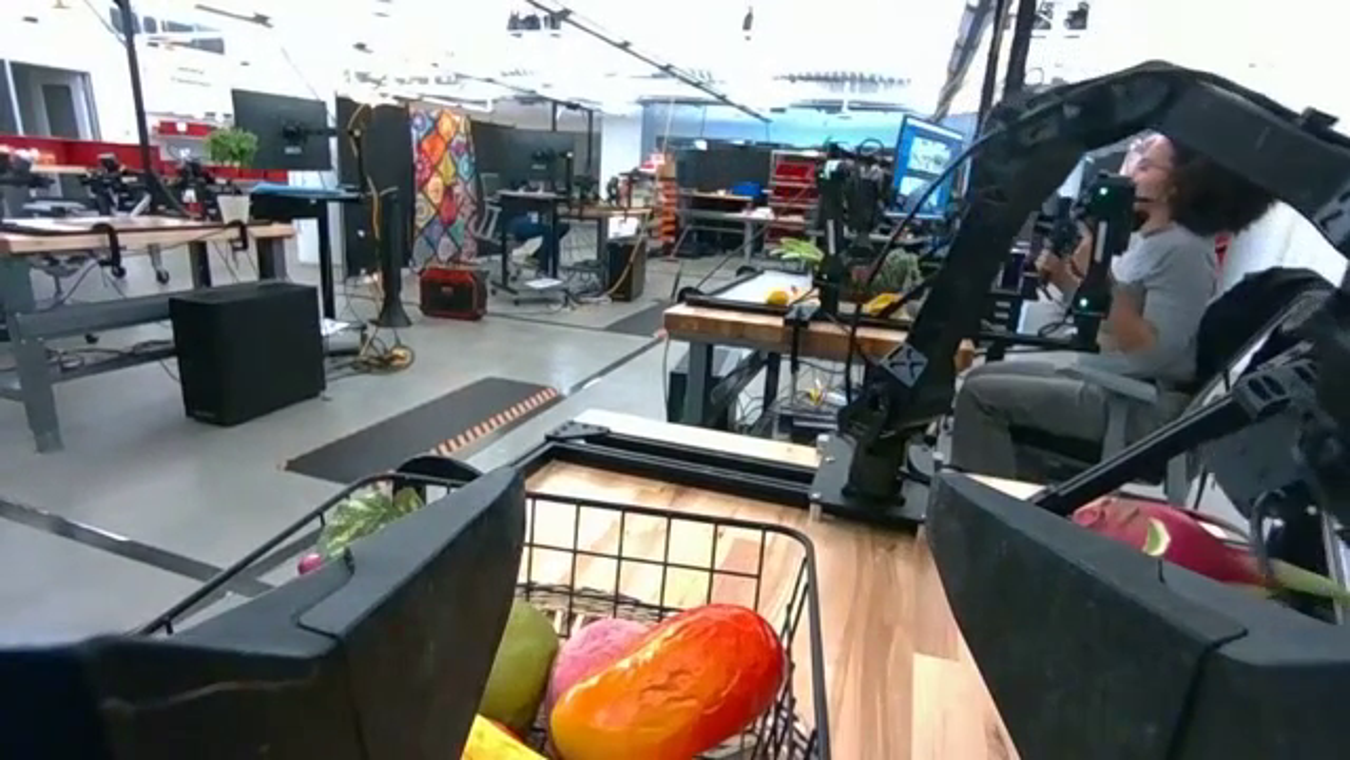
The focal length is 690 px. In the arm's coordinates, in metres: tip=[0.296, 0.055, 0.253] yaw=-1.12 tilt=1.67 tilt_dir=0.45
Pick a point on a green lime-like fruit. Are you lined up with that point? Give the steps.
Green lime-like fruit: pixel (528, 651)
Where the gripper would land if lowered vertically: below the image
Offset right in the image: about -0.081 m
Offset up in the image: about 0.218 m
Image right, in the arm's axes = (cos(yaw), sin(yaw)) = (cos(-1.12), sin(-1.12)) = (0.436, -0.900)
Image up, in the arm's axes = (-sin(yaw), cos(yaw)) = (0.900, 0.436)
Move = offset right * image right + offset up * image up = -0.081 * (0.436, -0.900) + 0.218 * (0.900, 0.436) = (0.161, 0.168) m
Goal = tip + move = (0.296, 0.055) + (0.161, 0.168) = (0.457, 0.223) m
Length of the move = sqrt(0.161^2 + 0.168^2) = 0.233 m
Lined up (within 0.02 m)? 0.233 >= 0.02, so no
